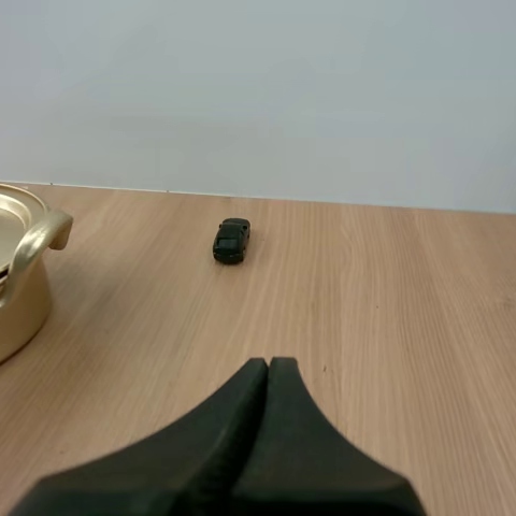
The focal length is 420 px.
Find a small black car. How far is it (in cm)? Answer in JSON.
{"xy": [231, 240], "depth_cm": 37.6}
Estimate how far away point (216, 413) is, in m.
0.079
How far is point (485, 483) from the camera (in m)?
0.224
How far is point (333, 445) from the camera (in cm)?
6.8
